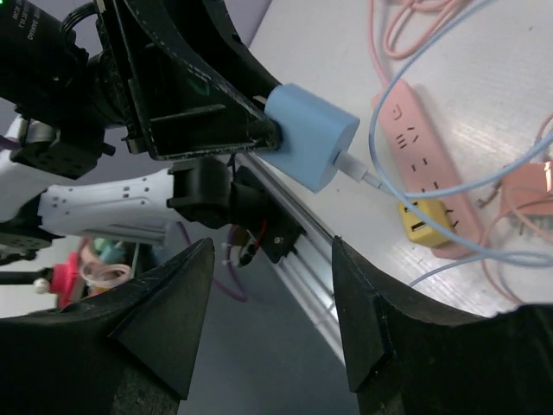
**Would the pink power strip near (425, 164) survive a crop that discards everything to the left of the gripper?**
yes

**Would the yellow plug near (419, 233) be right of centre in a horizontally flipped copy of this image?**
no

